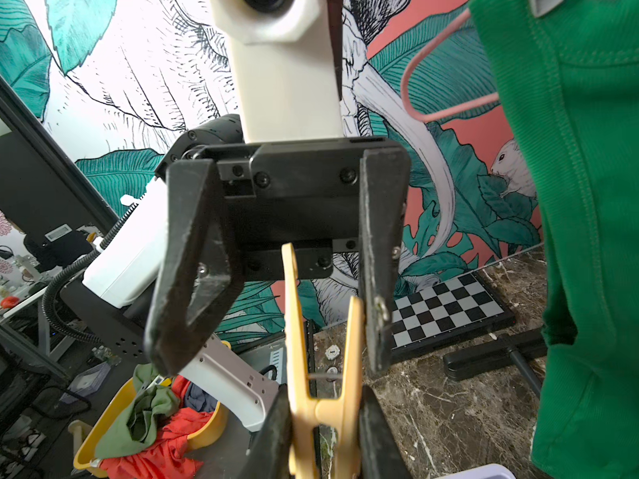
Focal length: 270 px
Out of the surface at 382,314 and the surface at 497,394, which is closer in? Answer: surface at 382,314
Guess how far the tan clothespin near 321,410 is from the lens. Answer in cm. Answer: 7.5
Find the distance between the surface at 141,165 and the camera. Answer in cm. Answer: 56.2
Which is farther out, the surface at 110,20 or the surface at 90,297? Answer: surface at 110,20
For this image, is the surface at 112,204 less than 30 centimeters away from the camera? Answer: No.
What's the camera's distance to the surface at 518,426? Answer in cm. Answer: 40.9
